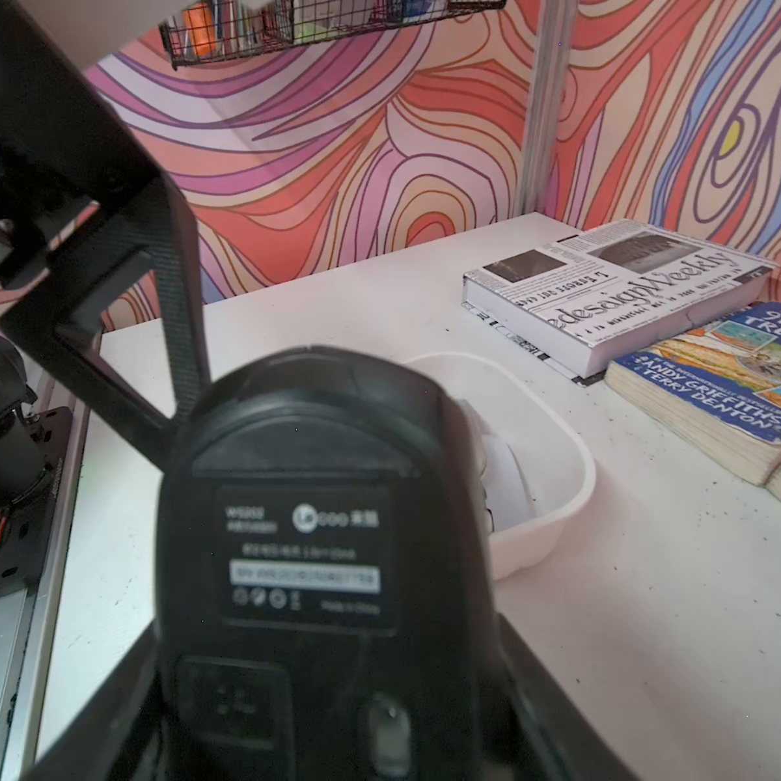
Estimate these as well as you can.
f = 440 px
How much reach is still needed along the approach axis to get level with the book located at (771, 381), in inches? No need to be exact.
Roughly 10 inches.

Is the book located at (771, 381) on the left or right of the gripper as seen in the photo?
Hmm, right.

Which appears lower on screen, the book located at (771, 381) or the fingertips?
In the picture, the fingertips appear lower than the book located at (771, 381).

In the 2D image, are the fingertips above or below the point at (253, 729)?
The fingertips appear above the point at (253, 729) in the 2D image.

